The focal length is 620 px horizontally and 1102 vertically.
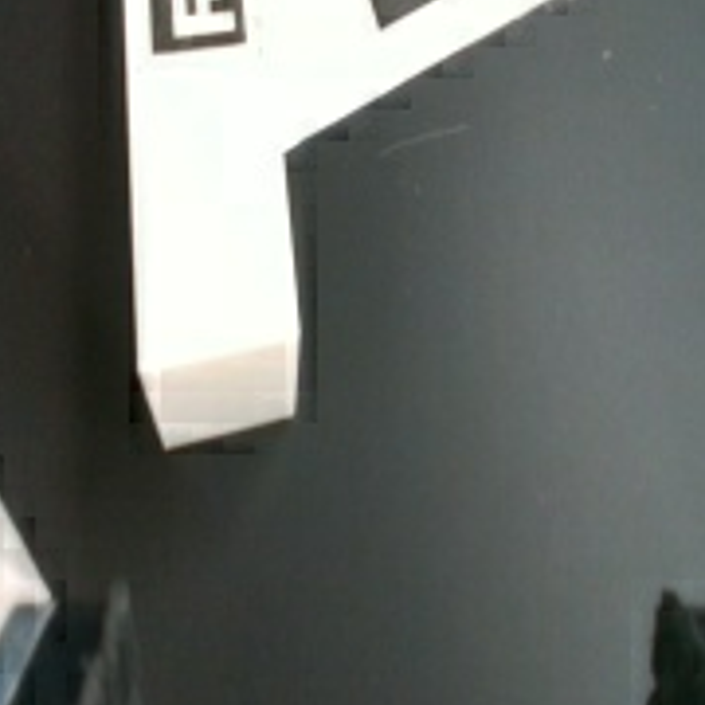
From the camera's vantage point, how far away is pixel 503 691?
139 millimetres

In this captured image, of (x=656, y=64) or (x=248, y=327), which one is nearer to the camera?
(x=248, y=327)

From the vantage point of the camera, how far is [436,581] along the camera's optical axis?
5.61 inches

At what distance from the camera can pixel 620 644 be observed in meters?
0.14

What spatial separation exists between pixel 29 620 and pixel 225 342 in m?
0.05

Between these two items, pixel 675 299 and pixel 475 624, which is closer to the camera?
pixel 475 624

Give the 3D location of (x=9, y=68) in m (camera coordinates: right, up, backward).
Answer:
(-0.087, 0.040, -0.157)

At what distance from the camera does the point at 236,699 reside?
13.3 cm

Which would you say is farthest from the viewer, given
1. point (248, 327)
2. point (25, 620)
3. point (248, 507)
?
point (248, 507)

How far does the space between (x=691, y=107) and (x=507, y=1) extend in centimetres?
5.6

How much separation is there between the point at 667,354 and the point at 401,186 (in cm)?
7.3

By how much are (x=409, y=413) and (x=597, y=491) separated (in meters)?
0.05

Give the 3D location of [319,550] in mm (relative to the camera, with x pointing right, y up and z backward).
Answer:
(-8, -25, -141)

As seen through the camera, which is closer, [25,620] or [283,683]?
[25,620]

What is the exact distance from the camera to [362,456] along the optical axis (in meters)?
0.15

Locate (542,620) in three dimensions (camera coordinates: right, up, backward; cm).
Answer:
(4.4, -3.5, -14.3)

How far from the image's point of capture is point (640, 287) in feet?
0.54

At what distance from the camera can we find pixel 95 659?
7.5 centimetres

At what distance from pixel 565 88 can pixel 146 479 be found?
0.13 meters

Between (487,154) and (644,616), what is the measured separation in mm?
75

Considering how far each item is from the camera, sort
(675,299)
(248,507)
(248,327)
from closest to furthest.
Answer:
(248,327)
(248,507)
(675,299)

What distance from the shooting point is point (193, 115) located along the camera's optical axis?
126 millimetres

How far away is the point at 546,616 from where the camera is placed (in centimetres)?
14.4
